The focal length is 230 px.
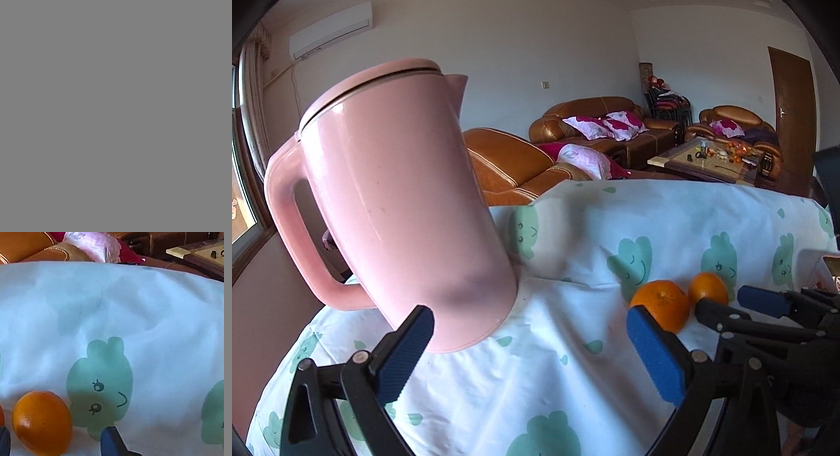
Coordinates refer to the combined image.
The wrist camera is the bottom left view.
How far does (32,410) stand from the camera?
0.118 m

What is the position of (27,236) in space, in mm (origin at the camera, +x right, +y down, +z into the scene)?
(-339, -484, 894)

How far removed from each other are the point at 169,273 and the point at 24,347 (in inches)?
4.67

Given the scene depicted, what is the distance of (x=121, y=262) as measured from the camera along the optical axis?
4.002 feet

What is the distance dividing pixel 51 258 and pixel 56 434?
875 millimetres

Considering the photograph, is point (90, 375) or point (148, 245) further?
point (148, 245)

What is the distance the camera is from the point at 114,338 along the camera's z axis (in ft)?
0.505

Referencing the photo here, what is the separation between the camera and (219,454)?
122mm

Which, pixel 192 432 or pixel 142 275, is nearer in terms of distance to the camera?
pixel 192 432

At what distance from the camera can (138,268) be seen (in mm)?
168

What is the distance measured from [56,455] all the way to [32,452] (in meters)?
0.015

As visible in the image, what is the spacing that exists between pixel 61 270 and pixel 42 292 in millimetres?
25

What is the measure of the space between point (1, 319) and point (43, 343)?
0.039 m

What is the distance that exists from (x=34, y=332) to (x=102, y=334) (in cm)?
4.8

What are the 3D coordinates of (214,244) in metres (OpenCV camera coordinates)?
(0.894, -0.833, 1.690)

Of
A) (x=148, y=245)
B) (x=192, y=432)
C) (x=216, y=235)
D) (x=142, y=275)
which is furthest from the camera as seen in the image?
(x=216, y=235)

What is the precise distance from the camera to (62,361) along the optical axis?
0.515 ft

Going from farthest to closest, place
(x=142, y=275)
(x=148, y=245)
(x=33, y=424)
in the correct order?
(x=148, y=245), (x=142, y=275), (x=33, y=424)

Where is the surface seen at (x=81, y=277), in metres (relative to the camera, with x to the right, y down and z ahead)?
(-0.020, -0.048, 0.166)

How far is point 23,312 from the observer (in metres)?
0.159

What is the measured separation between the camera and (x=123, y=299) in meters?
0.157

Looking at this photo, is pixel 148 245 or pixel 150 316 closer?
pixel 150 316

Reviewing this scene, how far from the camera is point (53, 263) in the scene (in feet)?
0.608
